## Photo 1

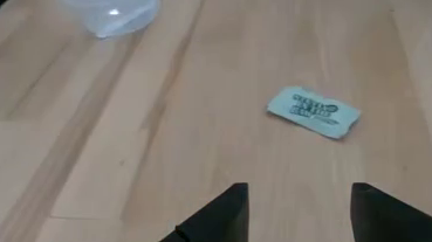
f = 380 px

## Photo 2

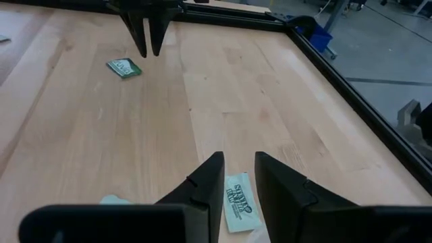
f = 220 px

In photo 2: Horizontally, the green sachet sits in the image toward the left.
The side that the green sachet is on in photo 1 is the right.
